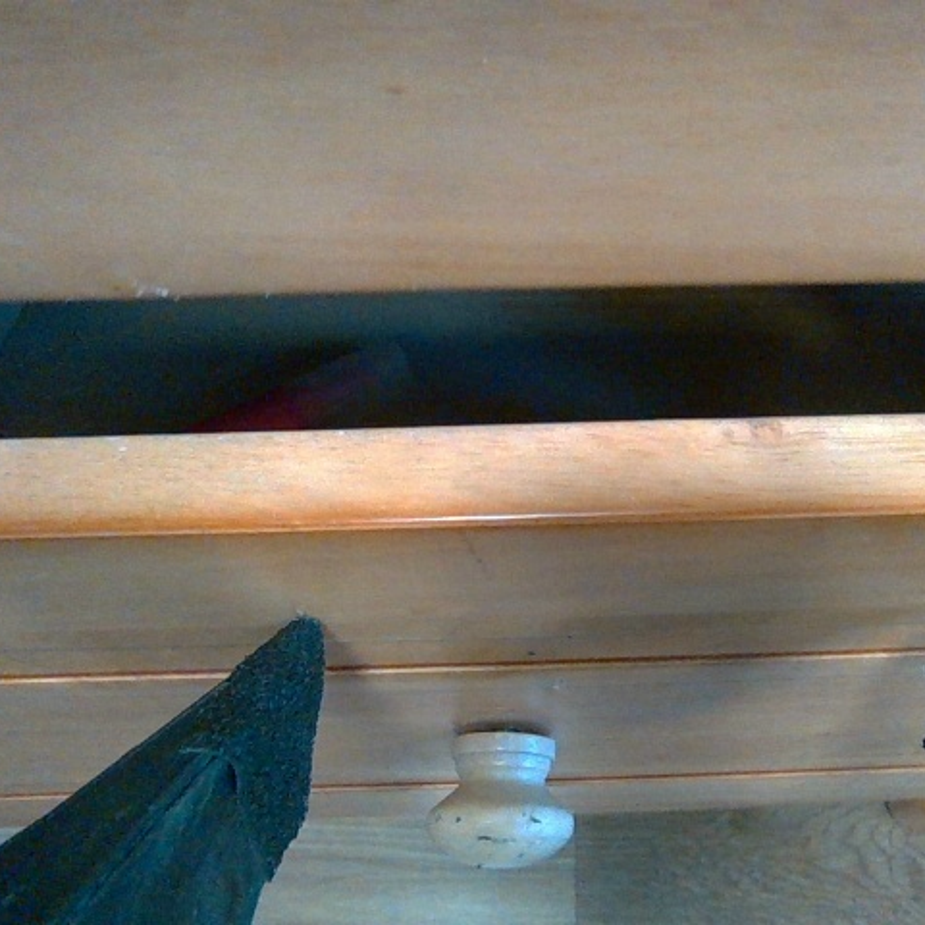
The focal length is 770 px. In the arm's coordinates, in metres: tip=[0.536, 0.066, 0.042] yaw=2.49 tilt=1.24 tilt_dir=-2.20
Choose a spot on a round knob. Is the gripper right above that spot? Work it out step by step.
Round knob: at (503, 798)
Where the gripper would land: (620, 643)
Error right in the image ~ -0.018 m
Error up in the image ~ -0.009 m
Image right, in the arm's axes = (cos(yaw), sin(yaw)) = (cos(2.49), sin(2.49)) = (-0.795, 0.606)
Image up, in the arm's axes = (-sin(yaw), cos(yaw)) = (-0.606, -0.795)
Move = error right * image right + error up * image up = -0.018 * (-0.795, 0.606) + (-0.009) * (-0.606, -0.795) = (0.020, -0.004) m
Goal = tip + move = (0.536, 0.066) + (0.020, -0.004) = (0.556, 0.062) m
Distance to move = sqrt(0.020**2 + (-0.004)**2) = 0.02040 m
Lined up (within 0.02 m)? 0.02040 >= 0.02, so no
